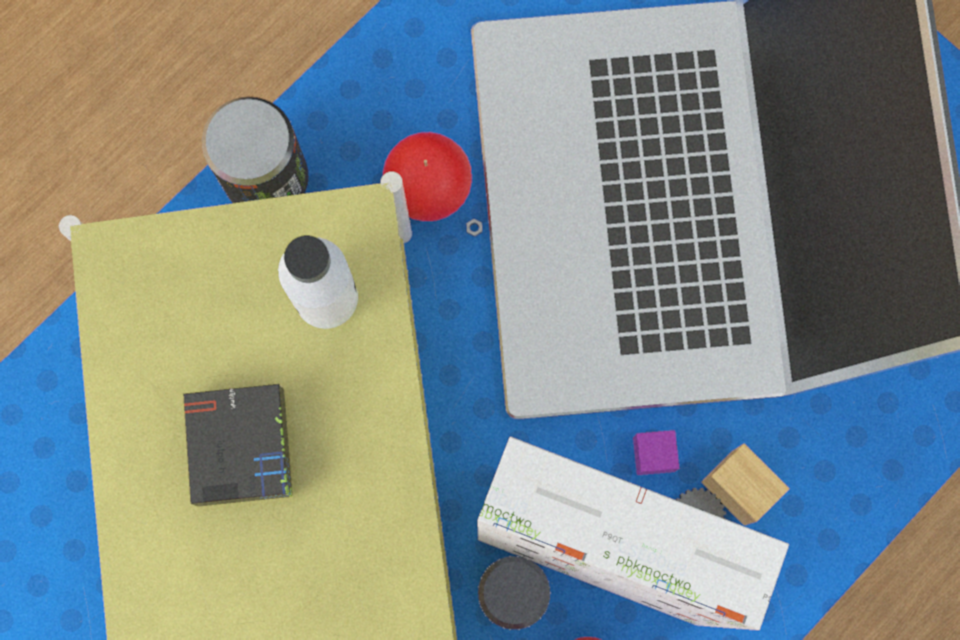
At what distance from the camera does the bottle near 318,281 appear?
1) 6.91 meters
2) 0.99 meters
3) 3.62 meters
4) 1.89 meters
2
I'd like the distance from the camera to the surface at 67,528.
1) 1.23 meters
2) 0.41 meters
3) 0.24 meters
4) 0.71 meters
1
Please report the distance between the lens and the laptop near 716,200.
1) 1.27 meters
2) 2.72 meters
1
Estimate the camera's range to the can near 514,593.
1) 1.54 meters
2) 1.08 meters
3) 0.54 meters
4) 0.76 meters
2
